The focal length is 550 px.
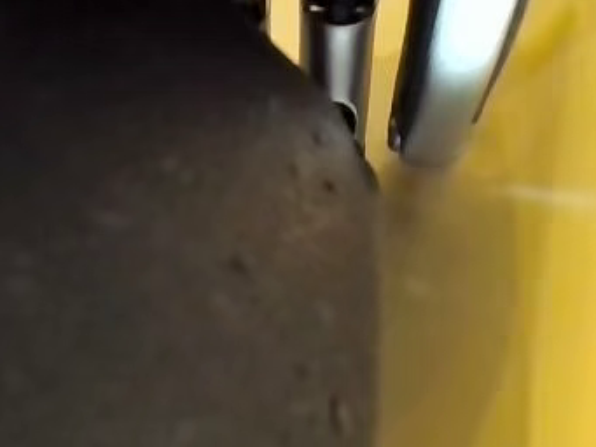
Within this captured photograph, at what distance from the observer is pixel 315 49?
109 millimetres

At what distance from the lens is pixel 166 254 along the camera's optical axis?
5.4cm

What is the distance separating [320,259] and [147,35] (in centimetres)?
3.3

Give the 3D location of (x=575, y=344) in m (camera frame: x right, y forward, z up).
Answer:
(0.061, 0.121, -0.027)

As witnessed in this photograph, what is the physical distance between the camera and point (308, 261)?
0.218 feet

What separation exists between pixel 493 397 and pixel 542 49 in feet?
0.295

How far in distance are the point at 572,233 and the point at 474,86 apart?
2.03 inches

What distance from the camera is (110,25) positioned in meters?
0.060

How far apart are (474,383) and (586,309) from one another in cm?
3.0

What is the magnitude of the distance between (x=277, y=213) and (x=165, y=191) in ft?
0.048

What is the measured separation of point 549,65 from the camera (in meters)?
0.144

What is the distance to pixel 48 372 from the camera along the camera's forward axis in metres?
0.044

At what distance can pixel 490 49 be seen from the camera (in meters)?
0.091

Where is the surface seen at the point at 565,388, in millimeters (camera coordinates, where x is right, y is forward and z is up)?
(58, 119, -36)

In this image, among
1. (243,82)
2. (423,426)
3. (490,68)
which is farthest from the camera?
(423,426)

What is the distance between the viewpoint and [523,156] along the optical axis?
140 millimetres

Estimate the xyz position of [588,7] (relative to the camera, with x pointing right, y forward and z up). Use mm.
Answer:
(76, 144, 56)

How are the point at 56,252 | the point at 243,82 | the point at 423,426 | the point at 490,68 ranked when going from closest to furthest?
the point at 56,252
the point at 243,82
the point at 490,68
the point at 423,426

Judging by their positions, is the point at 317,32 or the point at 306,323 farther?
the point at 317,32

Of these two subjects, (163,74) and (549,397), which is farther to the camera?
(549,397)

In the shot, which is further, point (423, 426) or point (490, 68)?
point (423, 426)

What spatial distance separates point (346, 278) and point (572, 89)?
102 millimetres

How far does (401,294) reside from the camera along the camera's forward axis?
13.9 centimetres
